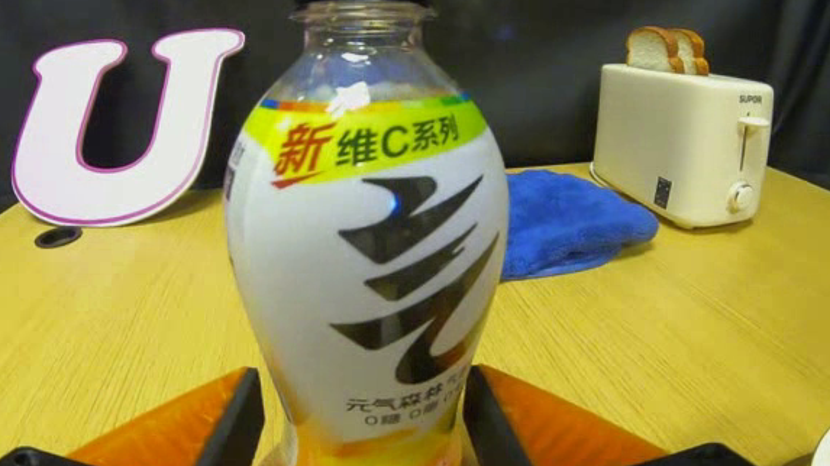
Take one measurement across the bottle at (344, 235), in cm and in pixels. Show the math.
Physical span ≈ 5.5 cm
Edges: (228, 235), (506, 235)
Span in the image = 506 - 228 = 278 px
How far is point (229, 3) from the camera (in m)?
0.554
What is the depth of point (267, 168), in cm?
8.4
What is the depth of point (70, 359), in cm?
23.4
